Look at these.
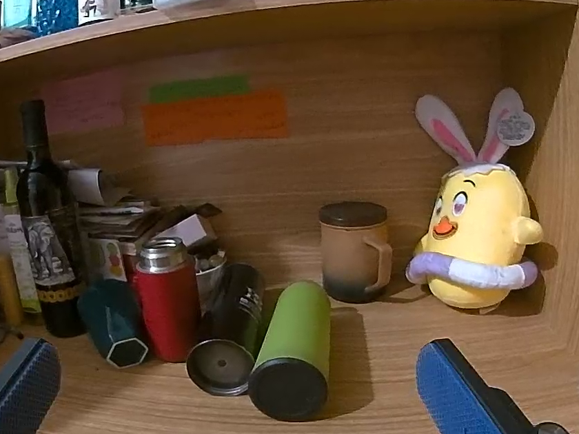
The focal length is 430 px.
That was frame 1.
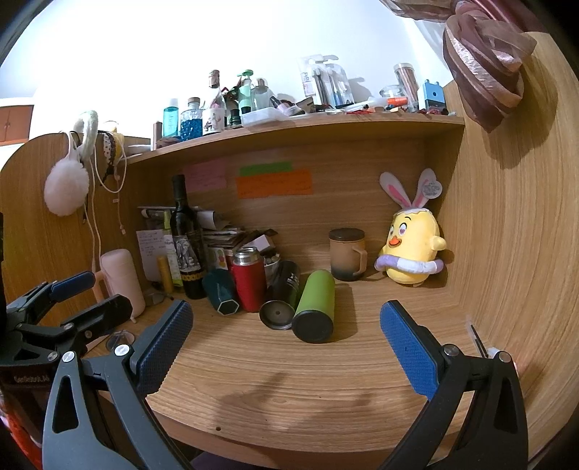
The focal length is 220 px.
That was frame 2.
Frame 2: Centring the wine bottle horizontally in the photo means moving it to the right.
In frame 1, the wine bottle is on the left.
